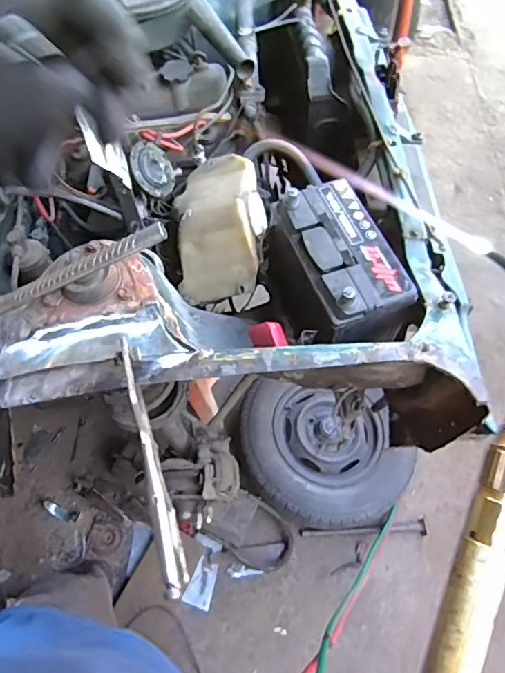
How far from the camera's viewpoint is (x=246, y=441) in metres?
1.480

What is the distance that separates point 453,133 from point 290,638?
2289mm

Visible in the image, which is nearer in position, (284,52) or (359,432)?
(284,52)

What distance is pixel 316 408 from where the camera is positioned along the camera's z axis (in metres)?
1.562

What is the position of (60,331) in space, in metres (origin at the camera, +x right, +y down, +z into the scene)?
(-0.242, -0.006, 0.603)

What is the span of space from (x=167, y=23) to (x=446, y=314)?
775 millimetres

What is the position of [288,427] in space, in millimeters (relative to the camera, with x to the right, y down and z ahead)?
(106, 279, 1515)

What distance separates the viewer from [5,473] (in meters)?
1.465

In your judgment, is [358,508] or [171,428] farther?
[358,508]

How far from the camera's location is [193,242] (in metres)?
0.780

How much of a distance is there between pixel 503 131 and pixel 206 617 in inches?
97.50

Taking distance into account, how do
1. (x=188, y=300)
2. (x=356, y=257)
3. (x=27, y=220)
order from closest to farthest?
(x=356, y=257), (x=188, y=300), (x=27, y=220)

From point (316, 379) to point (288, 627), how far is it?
3.294 feet

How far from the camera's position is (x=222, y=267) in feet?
2.592

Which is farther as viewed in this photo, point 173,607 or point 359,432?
point 359,432

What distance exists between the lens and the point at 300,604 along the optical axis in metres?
1.419

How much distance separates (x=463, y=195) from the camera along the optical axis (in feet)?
7.556

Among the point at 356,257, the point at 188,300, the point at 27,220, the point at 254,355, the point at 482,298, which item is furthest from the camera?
the point at 482,298

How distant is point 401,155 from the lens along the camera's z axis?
2.768ft

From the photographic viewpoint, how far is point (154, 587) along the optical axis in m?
1.355

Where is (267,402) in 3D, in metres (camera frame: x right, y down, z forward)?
(0.043, 0.205, 1.531)

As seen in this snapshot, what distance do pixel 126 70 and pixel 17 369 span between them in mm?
449

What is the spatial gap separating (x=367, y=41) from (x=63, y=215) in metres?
0.709
